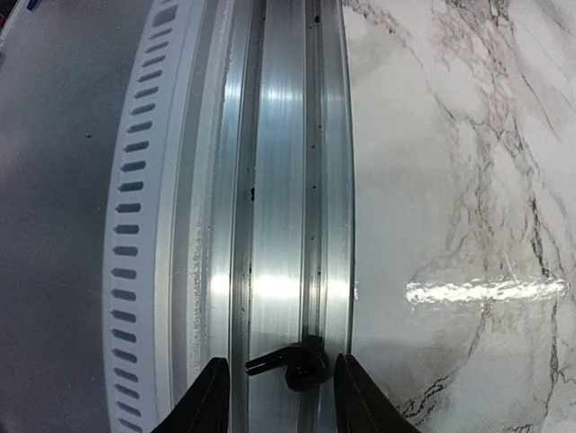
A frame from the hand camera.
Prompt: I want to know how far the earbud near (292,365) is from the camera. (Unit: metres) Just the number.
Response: 0.105

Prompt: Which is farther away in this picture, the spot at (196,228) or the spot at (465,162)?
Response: spot at (196,228)

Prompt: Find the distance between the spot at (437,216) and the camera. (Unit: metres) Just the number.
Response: 0.102

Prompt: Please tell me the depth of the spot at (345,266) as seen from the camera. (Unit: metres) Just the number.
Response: 0.110

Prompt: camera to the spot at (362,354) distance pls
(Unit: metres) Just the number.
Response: 0.102

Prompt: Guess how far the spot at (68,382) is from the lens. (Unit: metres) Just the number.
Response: 0.145

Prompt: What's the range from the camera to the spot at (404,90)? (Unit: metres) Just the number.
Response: 0.112

